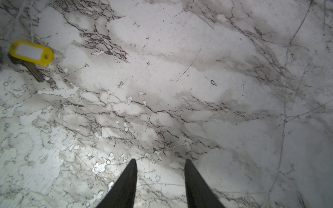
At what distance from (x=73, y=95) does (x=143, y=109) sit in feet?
0.283

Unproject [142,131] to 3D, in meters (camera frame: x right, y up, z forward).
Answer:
(-0.023, -0.036, 0.140)

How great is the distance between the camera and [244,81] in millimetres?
150

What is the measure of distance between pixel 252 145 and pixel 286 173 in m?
0.050

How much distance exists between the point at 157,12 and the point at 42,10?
0.487ft

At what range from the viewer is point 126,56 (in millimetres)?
148

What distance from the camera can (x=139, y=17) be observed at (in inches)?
6.04

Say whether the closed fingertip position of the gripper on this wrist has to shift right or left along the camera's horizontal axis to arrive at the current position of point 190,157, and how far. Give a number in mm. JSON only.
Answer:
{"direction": "right", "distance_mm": 36}

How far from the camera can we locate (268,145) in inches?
5.64

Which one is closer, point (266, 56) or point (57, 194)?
point (57, 194)

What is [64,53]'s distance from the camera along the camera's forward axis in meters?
0.146

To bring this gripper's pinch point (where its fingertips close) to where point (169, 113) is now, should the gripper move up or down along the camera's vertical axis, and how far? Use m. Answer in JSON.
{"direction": "up", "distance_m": 0.035}

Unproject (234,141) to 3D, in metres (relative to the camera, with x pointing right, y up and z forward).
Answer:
(0.089, -0.048, 0.142)

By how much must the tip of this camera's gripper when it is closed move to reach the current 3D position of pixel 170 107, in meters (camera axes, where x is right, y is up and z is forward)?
(0.011, 0.041, 0.049)

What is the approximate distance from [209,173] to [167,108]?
88 millimetres

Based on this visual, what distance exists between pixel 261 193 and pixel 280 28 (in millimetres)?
200

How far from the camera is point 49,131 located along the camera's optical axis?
0.137m

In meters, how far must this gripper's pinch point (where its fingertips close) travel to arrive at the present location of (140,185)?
0.063

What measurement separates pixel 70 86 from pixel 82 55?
39 millimetres

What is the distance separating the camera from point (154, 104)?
0.471 ft

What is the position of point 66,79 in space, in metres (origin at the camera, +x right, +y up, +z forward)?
(-0.116, 0.023, 0.143)

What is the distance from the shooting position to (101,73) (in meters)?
0.145

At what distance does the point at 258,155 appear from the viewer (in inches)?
5.58
